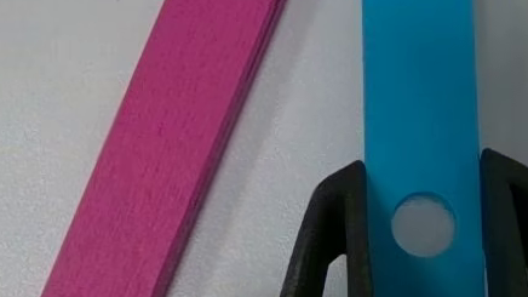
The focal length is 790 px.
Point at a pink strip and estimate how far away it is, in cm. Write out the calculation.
Pixel: (151, 172)
Edges: (93, 171), (199, 214)
Apparent span = sqrt((199 - 93)^2 + (214 - 171)^2) = 114 px
True span: about 2.0 cm
Distance = focal length * true span / apparent span = 790 * 2.0 / 114 = 13.9 cm
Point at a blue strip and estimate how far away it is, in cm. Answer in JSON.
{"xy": [418, 53], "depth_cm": 12.9}
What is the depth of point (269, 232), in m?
0.138
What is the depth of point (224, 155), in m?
0.140
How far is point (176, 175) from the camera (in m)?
0.134
